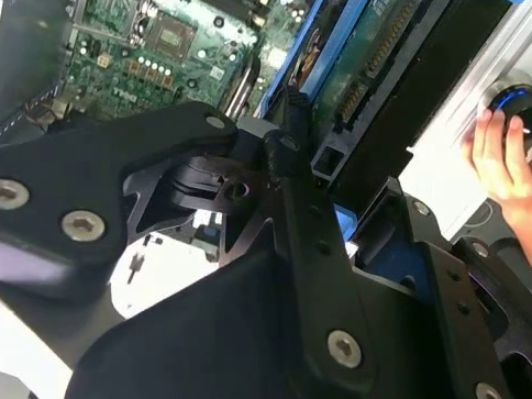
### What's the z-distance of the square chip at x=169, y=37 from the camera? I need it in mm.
The depth is 447 mm.

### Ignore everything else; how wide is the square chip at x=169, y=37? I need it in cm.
Best guess: 4.1 cm.

